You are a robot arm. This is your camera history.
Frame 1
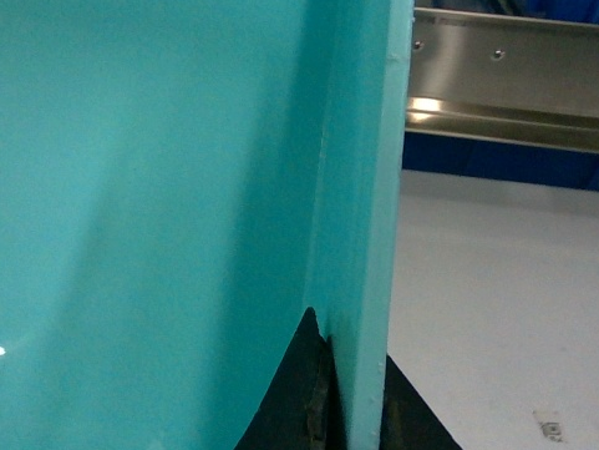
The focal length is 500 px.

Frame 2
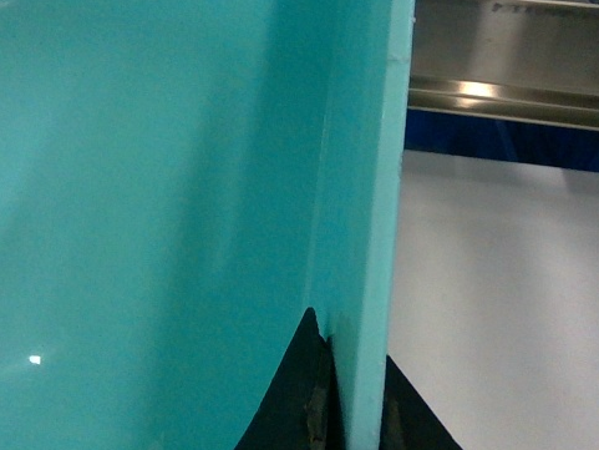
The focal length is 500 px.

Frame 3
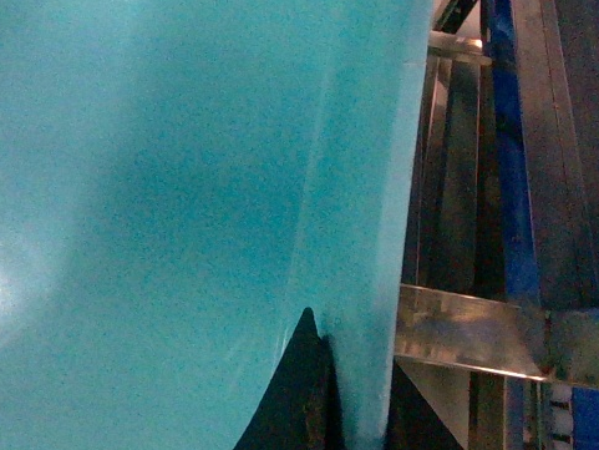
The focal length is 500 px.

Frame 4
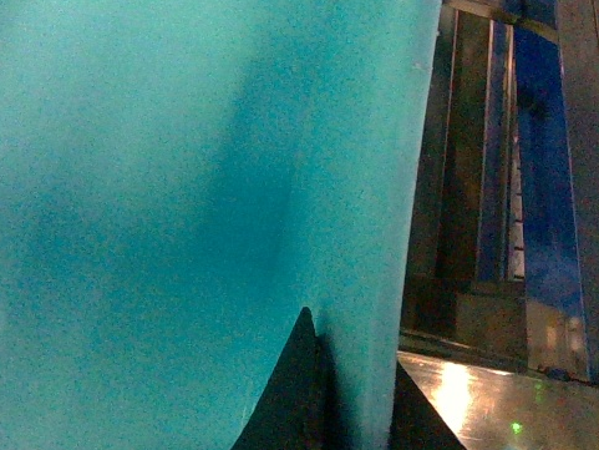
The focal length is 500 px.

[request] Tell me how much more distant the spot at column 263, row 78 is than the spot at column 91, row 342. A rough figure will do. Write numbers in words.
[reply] three centimetres
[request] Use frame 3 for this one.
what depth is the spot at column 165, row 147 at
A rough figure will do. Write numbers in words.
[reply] seventeen centimetres
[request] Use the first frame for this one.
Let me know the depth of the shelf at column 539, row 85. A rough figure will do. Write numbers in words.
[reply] thirty-seven centimetres
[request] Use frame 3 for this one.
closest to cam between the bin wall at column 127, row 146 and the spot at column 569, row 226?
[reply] the bin wall at column 127, row 146
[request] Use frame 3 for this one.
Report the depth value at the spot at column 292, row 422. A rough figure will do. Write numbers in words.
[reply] seven centimetres
